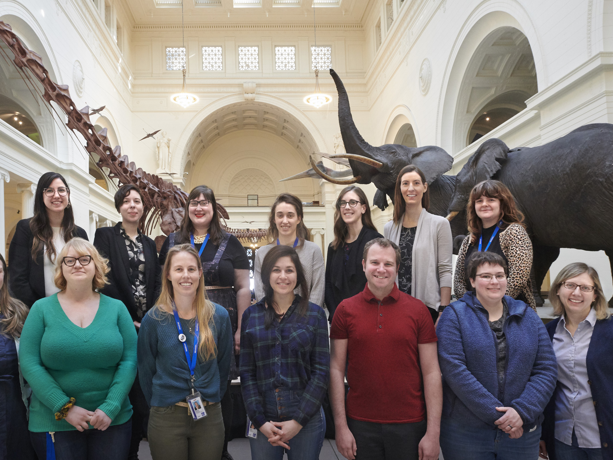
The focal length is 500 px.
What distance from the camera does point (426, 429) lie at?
2604mm

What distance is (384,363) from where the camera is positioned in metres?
2.61

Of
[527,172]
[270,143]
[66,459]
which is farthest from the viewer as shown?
[270,143]

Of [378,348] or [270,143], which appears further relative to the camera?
[270,143]

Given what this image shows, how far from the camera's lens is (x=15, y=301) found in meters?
2.78

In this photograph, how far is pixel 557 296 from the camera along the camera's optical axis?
2882mm

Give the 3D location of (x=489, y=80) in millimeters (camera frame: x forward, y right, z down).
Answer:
(16401, 5842, -4804)

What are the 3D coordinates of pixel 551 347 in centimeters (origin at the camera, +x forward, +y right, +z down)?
(268, 125, 60)

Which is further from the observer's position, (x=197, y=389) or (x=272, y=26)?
(x=272, y=26)

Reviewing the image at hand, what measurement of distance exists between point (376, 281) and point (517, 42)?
1477 centimetres

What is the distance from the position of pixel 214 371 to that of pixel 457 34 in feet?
50.3

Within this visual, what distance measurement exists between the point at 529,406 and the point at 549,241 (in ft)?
12.8

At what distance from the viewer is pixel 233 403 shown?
14.1ft

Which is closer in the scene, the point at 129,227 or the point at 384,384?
the point at 384,384

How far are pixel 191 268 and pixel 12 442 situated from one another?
1.42 meters

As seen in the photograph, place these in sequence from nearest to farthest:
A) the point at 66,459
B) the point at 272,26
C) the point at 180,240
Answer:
the point at 66,459
the point at 180,240
the point at 272,26

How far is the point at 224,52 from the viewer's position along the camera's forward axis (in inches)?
1007

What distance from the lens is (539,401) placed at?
2.57 metres

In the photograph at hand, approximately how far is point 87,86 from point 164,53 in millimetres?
8232

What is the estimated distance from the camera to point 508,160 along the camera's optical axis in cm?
613

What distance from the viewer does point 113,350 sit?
2.58m

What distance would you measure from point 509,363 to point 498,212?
1014mm

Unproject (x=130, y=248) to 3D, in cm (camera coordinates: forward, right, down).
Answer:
(355, -129, 13)
